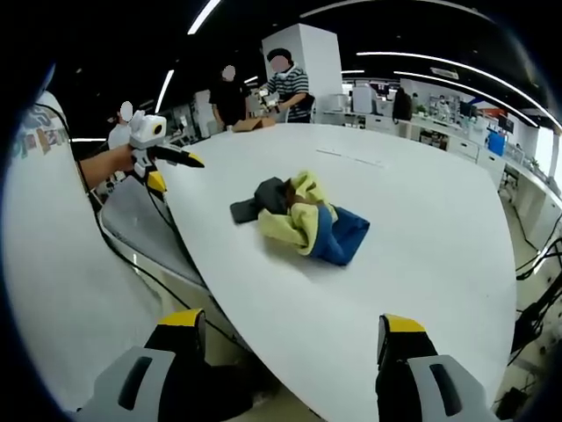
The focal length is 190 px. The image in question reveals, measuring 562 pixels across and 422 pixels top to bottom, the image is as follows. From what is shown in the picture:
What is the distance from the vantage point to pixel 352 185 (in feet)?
1.410

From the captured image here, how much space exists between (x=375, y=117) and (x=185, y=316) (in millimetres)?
2683

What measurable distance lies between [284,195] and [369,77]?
615.7cm

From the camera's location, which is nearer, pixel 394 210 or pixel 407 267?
pixel 407 267

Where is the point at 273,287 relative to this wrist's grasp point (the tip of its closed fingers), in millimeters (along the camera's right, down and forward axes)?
(-29, 26, 109)

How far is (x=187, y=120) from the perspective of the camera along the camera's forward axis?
4.278 m

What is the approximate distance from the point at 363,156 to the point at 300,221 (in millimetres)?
478

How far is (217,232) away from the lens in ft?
1.156

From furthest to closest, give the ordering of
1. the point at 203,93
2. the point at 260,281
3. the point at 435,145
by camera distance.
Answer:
the point at 203,93 > the point at 435,145 > the point at 260,281

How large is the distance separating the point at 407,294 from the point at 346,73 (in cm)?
640.8

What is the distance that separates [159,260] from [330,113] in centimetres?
323.5

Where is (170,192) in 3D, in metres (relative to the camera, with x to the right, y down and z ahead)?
(-0.430, -0.122, 0.587)

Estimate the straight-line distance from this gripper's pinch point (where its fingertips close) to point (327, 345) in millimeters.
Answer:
89

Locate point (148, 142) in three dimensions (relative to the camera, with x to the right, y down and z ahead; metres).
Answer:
(-0.275, -0.166, 0.268)

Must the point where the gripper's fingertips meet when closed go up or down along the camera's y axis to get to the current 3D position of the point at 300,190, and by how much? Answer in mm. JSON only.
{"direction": "up", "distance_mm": 111}

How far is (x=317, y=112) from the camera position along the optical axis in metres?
2.632

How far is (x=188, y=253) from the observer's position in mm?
354

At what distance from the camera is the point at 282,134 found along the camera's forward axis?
1.037 m

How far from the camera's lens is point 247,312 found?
0.701 ft

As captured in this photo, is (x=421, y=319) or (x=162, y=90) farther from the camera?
(x=162, y=90)

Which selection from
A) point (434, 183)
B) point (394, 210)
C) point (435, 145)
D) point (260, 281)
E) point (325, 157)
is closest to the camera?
point (260, 281)

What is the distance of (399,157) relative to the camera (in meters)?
0.565

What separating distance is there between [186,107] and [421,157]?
5.846m

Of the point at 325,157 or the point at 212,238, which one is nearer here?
the point at 212,238

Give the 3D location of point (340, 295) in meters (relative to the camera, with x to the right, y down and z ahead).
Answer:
(0.065, 0.086, 0.211)

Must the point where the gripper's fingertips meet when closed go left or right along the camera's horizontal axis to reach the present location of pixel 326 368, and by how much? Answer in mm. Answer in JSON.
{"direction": "right", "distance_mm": 29}

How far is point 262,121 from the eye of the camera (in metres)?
1.405
